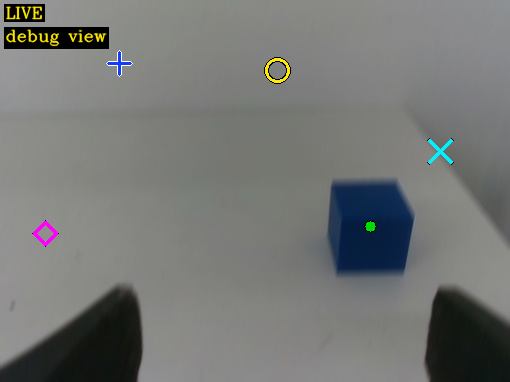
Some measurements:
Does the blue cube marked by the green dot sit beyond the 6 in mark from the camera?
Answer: Yes
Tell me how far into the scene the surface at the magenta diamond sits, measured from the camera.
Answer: It's roughly 16.2 in from the lens.
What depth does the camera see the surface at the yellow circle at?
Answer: Its depth is about 24.1 in.
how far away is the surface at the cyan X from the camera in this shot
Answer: About 26.6 in from the camera.
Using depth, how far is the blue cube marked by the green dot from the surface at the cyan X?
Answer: Roughly 15.3 in.
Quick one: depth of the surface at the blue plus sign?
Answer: The surface at the blue plus sign sits about 23.8 in away.
